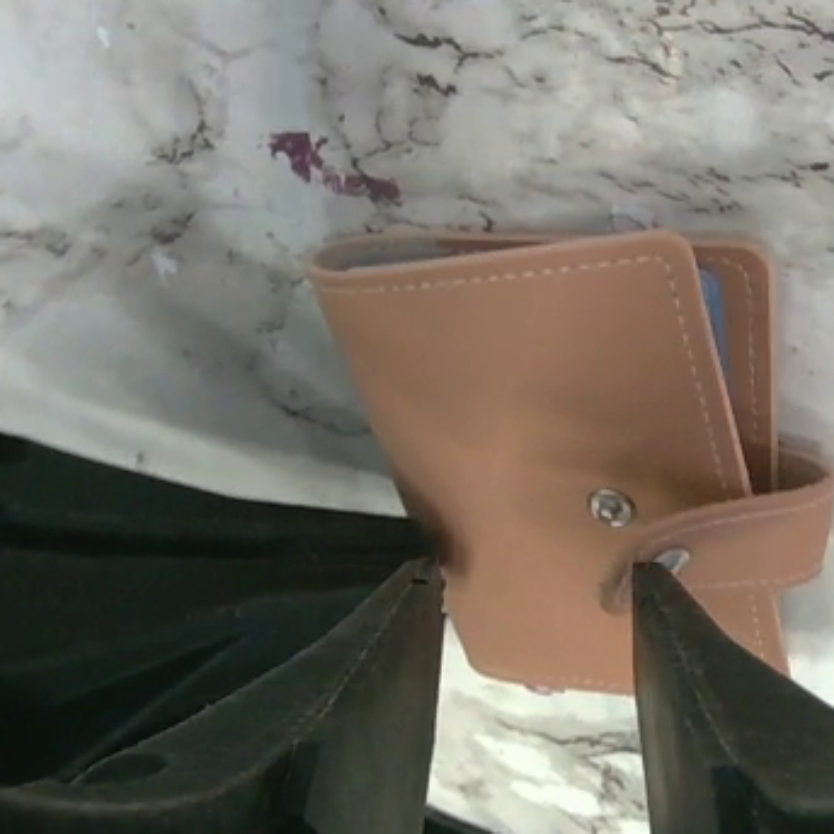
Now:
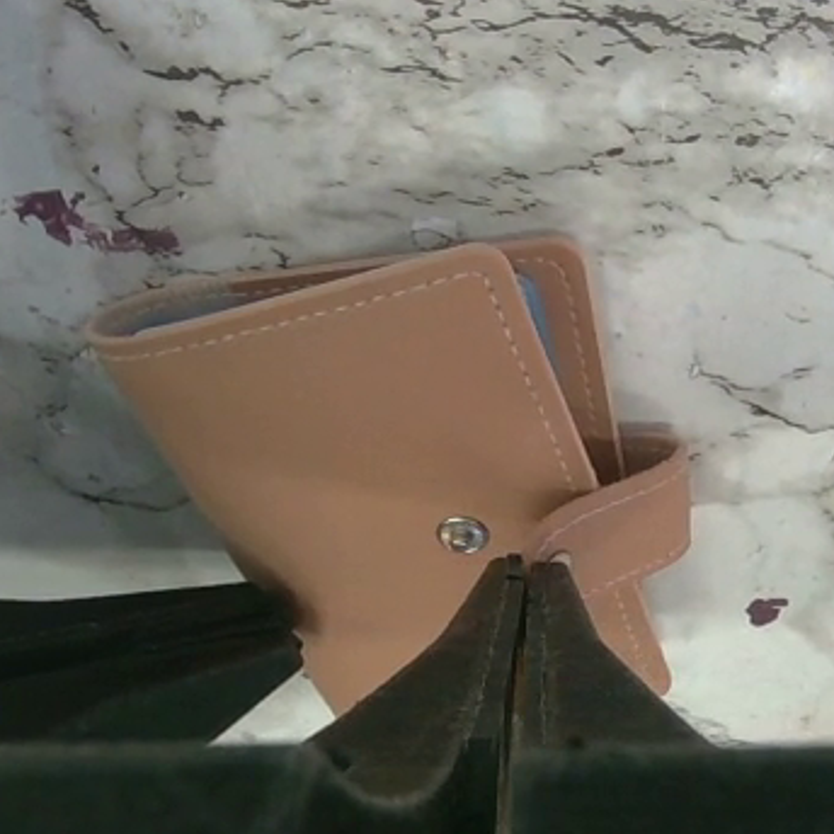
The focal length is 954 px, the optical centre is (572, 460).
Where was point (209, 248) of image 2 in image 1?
[425, 203]
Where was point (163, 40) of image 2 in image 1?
[416, 9]
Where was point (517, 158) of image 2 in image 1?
[721, 160]
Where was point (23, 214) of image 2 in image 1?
[275, 150]
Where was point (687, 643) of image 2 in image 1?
[813, 666]
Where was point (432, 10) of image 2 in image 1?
[662, 8]
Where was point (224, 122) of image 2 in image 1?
[457, 90]
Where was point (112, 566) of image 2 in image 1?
[298, 475]
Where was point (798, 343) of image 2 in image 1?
out of view
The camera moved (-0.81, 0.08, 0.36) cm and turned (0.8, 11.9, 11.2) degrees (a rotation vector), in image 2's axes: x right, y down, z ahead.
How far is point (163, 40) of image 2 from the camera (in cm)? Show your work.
Match in image 1: (416, 9)
Lens distortion: small
Without the rotation = (416, 9) rotated by (-0.8, -11.9, -11.2) degrees = (114, 56)
Parallax in x = 114 - 163 = -49 px
Pixels from centre = 114 - 572 = -458 px
Depth = (focal length · move right - pixels from centre · move ahead) / parallax = (954 · (-0.81) - (-458) · 0.36) / (-49) = (-772.74 - (-164.88)) / (-49) = -607.86 / (-49) = 12.4 cm
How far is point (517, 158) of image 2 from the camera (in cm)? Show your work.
Match in image 1: (721, 160)
Lens distortion: small
Without the rotation = (721, 160) rotated by (-0.8, -11.9, -11.2) degrees = (463, 172)
Parallax in x = 463 - 517 = -54 px
Pixels from centre = 463 - 572 = -109 px
Depth = (focal length · move right - pixels from centre · move ahead) / parallax = (954 · (-0.81) - (-109) · 0.36) / (-54) = (-772.74 - (-39.24)) / (-54) = -733.5 / (-54) = 13.6 cm
